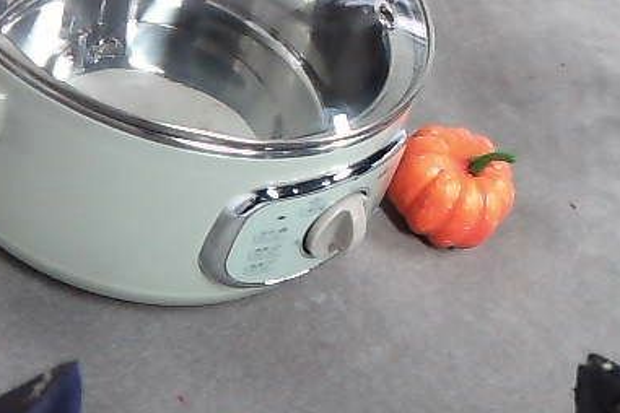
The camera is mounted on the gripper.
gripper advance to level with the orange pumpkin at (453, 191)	0.33 m
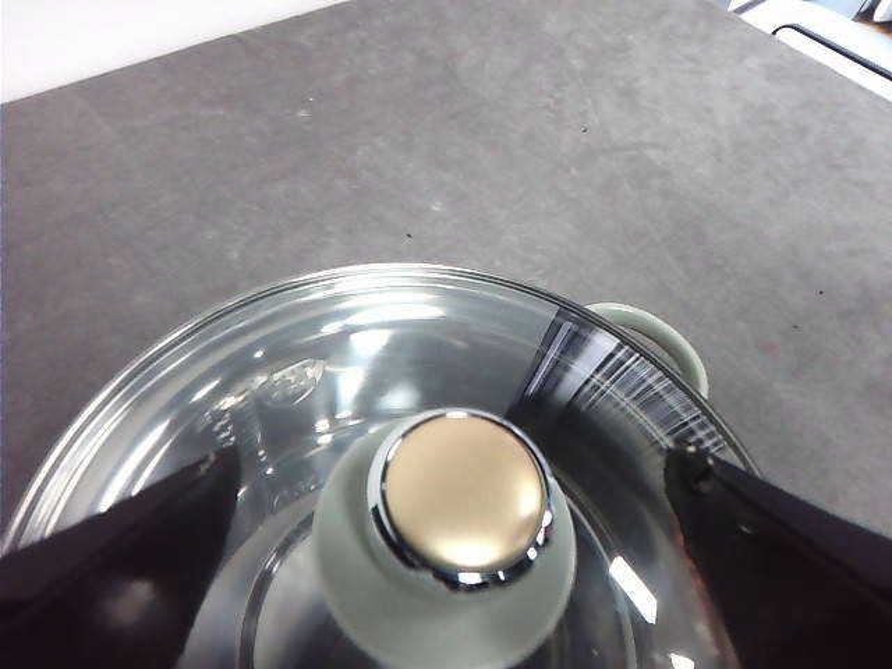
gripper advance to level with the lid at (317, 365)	0.11 m
